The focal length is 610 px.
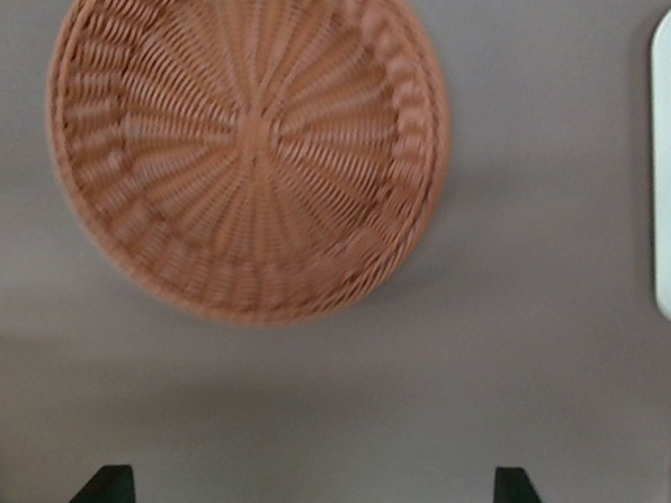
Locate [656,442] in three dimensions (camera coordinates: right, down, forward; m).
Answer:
(0.312, 0.186, 0.566)

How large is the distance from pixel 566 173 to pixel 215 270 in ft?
0.99

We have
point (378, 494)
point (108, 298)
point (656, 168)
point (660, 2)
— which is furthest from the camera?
point (378, 494)

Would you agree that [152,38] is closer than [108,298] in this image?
Yes

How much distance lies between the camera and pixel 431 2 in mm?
464

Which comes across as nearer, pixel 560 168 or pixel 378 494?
pixel 560 168

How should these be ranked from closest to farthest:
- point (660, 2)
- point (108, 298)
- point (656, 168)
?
1. point (660, 2)
2. point (656, 168)
3. point (108, 298)

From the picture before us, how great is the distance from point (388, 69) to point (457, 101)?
64 millimetres

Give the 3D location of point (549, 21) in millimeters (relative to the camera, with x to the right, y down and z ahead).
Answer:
(163, -175, 462)

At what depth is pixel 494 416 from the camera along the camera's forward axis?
1.863 feet

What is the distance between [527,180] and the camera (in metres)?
0.50

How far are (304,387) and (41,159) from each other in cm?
30.2

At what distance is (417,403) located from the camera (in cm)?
56.9

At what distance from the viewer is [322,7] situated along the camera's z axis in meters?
0.46

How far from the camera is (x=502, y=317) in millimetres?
537

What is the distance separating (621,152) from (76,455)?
1.909ft

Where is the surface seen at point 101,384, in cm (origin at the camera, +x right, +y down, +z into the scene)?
(-22.3, 12.7, 58.4)

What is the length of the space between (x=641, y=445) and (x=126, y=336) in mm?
504

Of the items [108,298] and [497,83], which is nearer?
[497,83]

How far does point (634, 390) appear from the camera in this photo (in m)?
0.55

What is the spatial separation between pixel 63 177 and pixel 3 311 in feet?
0.58

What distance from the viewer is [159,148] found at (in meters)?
0.50

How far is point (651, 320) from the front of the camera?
52.9 centimetres
